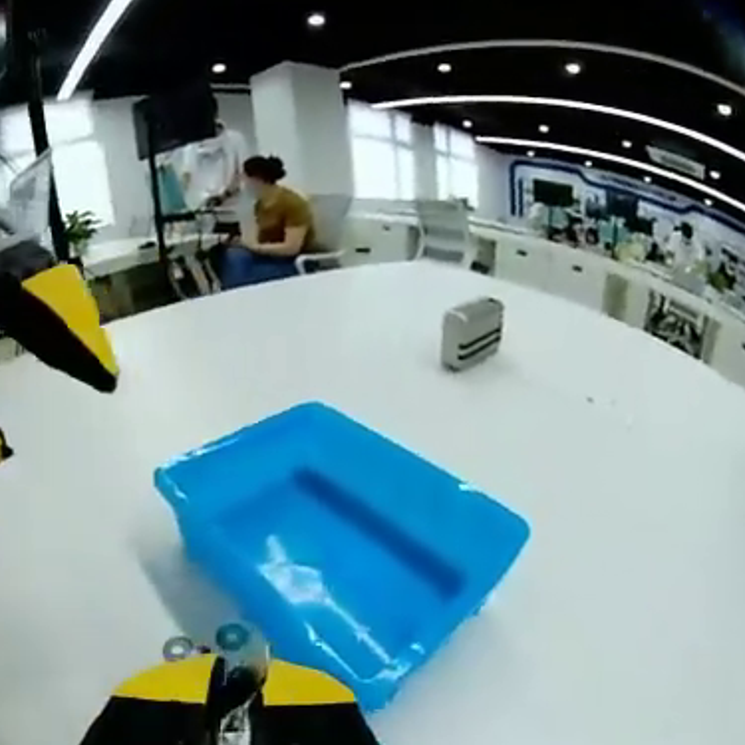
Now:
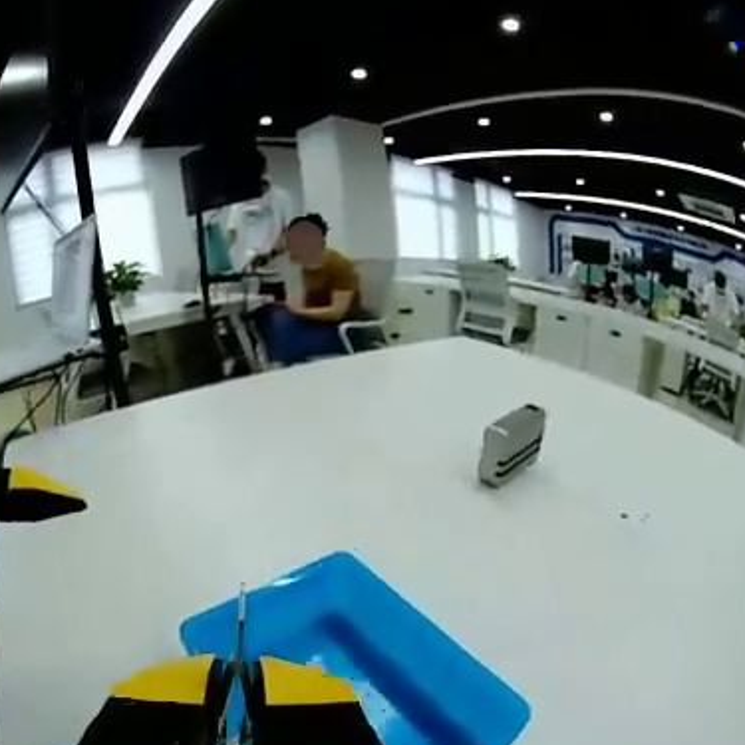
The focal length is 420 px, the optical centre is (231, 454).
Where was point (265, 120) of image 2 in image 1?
[218, 67]
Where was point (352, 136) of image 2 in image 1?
[308, 80]
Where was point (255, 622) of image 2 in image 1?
[233, 471]
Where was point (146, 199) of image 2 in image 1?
[97, 150]
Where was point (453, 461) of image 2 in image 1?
[416, 350]
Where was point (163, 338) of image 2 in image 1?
[119, 282]
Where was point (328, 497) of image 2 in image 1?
[294, 381]
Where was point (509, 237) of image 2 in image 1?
[469, 180]
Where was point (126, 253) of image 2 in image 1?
[78, 203]
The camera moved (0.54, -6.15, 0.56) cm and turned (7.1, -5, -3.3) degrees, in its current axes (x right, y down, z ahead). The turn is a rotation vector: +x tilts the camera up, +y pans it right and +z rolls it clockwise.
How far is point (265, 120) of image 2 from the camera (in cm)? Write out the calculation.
In image 1: (218, 67)
Lens distortion: too large to triangulate
Depth ≈ 324.9 cm
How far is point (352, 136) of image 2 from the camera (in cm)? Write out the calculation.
In image 1: (308, 80)
Lens distortion: too large to triangulate
Depth ≈ 294.9 cm
